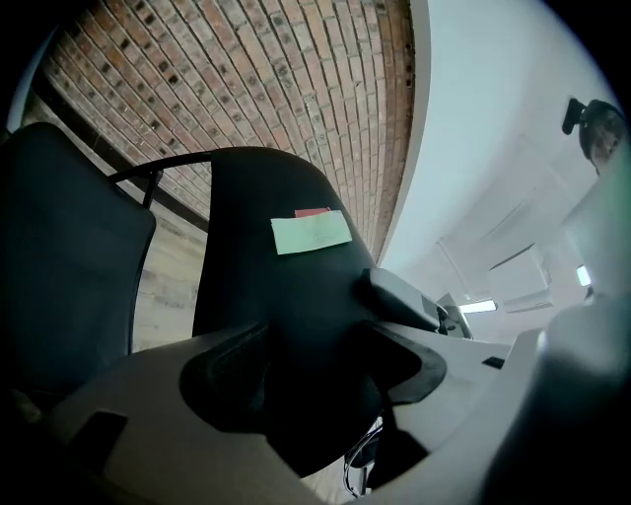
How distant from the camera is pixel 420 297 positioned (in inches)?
4.25

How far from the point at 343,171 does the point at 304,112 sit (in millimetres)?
402

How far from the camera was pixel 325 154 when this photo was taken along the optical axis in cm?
69.2

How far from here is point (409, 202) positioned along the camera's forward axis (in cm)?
106.2

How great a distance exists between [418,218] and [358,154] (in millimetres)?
1058

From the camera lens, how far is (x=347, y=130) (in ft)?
1.982

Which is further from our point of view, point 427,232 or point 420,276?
point 420,276

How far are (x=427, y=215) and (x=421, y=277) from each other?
8.991ft

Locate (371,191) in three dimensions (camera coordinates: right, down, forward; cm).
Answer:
(41.8, -43.1, 103.7)

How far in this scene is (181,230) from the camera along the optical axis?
666 mm

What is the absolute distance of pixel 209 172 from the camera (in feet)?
1.868

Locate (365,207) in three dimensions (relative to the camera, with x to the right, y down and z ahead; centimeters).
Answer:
(41.5, -34.8, 117.9)

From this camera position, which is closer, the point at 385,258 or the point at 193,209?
the point at 193,209

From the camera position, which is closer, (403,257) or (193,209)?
(193,209)

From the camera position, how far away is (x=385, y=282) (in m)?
0.108

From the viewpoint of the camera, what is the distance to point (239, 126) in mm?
459

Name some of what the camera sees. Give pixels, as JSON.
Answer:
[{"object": "black backrest", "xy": [265, 286]}]

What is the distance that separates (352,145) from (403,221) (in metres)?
0.955
